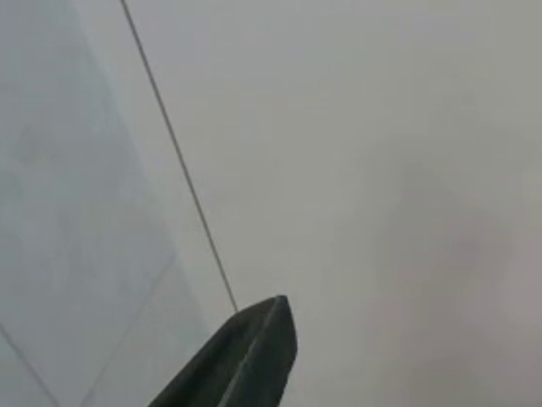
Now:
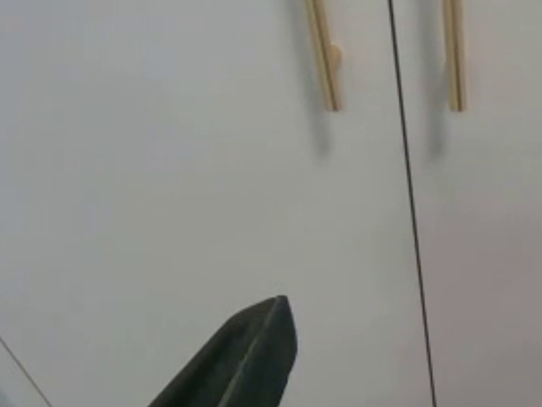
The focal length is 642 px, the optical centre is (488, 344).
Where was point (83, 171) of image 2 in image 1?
[375, 144]
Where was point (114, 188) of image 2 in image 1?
[398, 160]
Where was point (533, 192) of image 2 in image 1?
out of view
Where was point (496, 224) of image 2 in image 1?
out of view
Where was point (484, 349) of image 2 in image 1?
out of view
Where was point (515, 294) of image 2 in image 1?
out of view
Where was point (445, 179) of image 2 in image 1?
out of view
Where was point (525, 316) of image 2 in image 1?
out of view
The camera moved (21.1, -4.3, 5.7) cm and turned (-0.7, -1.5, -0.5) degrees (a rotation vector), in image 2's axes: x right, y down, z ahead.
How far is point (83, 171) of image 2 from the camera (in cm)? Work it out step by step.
In image 1: (375, 144)
Lens distortion: small
With the camera's turn undone = (375, 144) rotated by (0.7, 1.5, 0.5) degrees = (394, 135)
Parallax in x = 394 - 83 = 311 px
Pixels from centre = 394 - 488 = -94 px
Depth = (focal length * move right - pixels from centre * move ahead) / parallax = (642 * 21.1 - (-94) * 5.7) / 311 = (13546.2 - (-535.8)) / 311 = 14082 / 311 = 45.3 cm
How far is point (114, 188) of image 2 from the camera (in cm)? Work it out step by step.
In image 1: (398, 160)
Lens distortion: small
With the camera's turn undone = (398, 160) rotated by (0.7, 1.5, 0.5) degrees = (416, 151)
Parallax in x = 416 - 114 = 302 px
Pixels from centre = 416 - 488 = -72 px
Depth = (focal length * move right - pixels from centre * move ahead) / parallax = (642 * 21.1 - (-72) * 5.7) / 302 = (13546.2 - (-410.4)) / 302 = 13956.6 / 302 = 46.2 cm
